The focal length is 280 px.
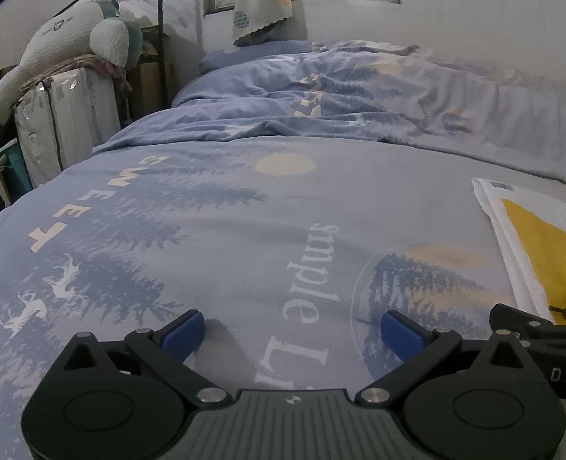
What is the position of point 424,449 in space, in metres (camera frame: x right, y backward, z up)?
(0.028, -0.037, -0.043)

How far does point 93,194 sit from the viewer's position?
33.1cm

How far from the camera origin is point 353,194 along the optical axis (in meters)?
0.275

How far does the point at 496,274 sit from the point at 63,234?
1.345 feet

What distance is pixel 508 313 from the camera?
107mm

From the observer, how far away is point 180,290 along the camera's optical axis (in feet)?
0.545

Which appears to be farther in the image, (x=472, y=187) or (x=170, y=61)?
(x=170, y=61)

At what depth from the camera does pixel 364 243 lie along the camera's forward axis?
19.9cm

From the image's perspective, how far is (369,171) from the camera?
327mm

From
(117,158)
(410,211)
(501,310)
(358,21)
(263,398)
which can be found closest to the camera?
(263,398)

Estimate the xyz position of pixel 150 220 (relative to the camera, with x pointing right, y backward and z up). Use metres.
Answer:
(-0.131, -0.253, 0.011)

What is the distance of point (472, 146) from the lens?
1.532 feet

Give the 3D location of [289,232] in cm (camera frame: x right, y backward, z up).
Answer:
(0.5, -21.6, -0.2)

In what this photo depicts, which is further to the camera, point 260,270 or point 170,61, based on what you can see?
point 170,61

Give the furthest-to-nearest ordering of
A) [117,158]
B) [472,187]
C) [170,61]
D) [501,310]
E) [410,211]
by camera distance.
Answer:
[170,61] > [117,158] > [472,187] > [410,211] > [501,310]

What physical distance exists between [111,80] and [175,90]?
15.73 inches

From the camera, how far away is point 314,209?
249 millimetres

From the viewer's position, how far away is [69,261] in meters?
0.195

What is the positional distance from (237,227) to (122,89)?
1.103 metres

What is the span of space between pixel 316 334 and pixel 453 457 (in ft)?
0.347

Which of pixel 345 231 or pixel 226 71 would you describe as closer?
pixel 345 231

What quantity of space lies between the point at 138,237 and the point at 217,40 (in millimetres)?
1289

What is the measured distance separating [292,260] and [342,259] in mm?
34
